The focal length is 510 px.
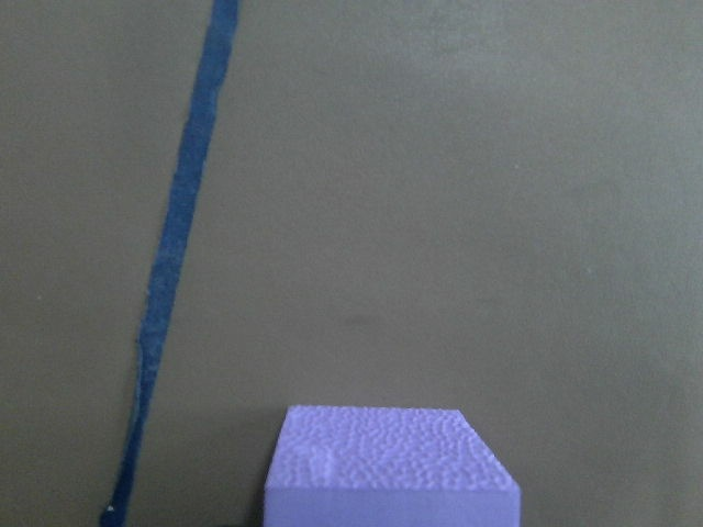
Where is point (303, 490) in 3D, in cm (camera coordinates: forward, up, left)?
(11.1, -5.0, 1.1)

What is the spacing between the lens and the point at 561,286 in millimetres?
182

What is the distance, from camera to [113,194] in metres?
0.18

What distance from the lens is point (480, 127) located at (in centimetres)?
18.0

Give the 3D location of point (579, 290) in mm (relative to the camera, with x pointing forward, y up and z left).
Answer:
(182, -10, -81)

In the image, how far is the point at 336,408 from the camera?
17.6 cm

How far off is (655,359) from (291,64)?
16.8cm

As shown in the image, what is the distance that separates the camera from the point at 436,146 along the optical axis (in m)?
0.18

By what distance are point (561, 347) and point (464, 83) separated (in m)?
0.10

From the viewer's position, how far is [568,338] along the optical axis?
0.598 ft

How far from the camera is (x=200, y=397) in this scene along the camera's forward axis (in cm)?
17.8

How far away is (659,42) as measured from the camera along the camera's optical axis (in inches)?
7.17

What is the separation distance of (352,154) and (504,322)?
0.08 metres

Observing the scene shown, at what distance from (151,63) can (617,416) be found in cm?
20.8

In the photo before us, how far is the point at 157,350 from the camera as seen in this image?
17.7cm

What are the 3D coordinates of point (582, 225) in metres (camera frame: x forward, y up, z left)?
(0.182, 0.013, -0.082)

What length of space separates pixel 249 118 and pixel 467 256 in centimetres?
9.1

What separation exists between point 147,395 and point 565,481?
152mm
